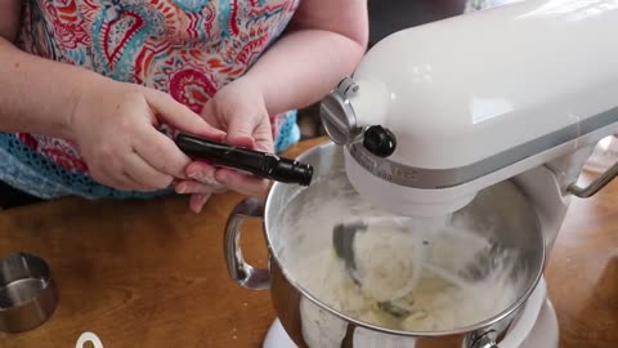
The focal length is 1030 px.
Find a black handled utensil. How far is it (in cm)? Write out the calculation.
Position in the image: (246, 160)
Endpoints: (175, 141), (312, 177)
Span in pixels = sqrt((312 - 175)^2 + (177 - 141)^2) = 142 px
Real span: about 11.9 cm
Distance from the camera = focal length * real span / span in pixels = 1030 * 11.9 / 142 = 86.3 cm
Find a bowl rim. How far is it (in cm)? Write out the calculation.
Position in the image: (402, 331)
Endpoints: (265, 239), (518, 308)
Span in pixels = sqrt((518 - 265)^2 + (308 - 239)^2) = 262 px
Real span: about 20.6 cm
Distance from the camera = focal length * real span / span in pixels = 1030 * 20.6 / 262 = 81.0 cm
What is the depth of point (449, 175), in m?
0.771
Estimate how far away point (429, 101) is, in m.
0.741
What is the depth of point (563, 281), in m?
1.068
